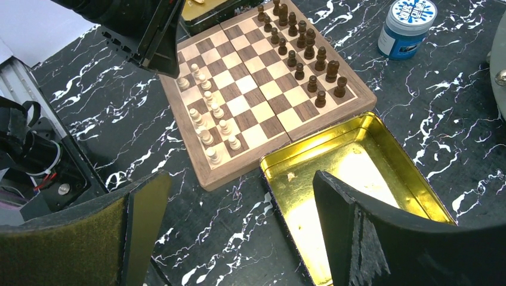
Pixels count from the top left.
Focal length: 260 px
Distance from the claw tips to the gold tray at (355, 150) is estimated at 0.270 m.
Distance from the claw tips to the board at (272, 116) is estimated at 0.253 m.
Distance from the claw tips to the small jar at (412, 13) is estimated at 0.395 m.
